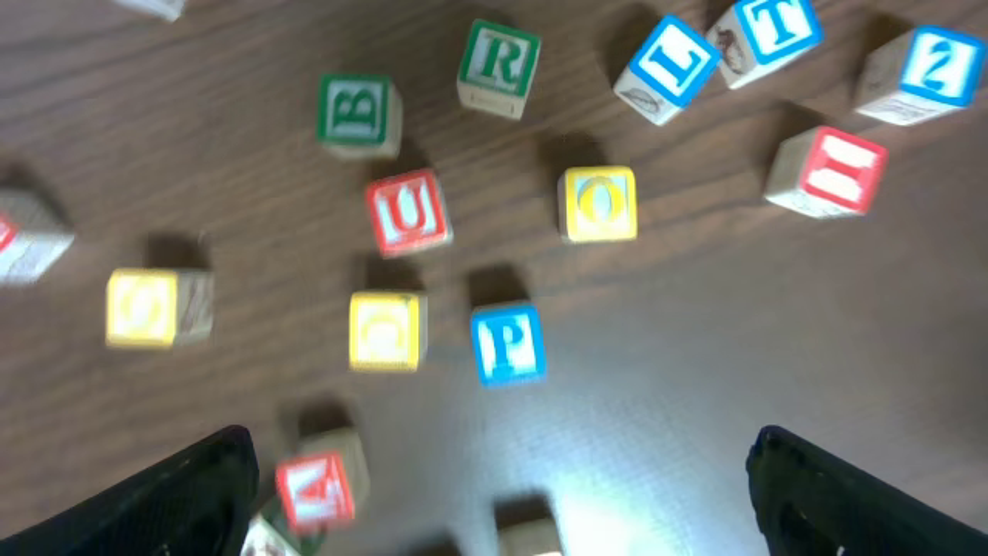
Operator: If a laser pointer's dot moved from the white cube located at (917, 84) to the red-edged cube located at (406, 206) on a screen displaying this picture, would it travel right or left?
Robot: Left.
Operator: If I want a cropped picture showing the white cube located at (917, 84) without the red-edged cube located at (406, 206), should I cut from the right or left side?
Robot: Left.
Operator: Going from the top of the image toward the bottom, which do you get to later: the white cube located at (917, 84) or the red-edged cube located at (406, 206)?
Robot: The red-edged cube.
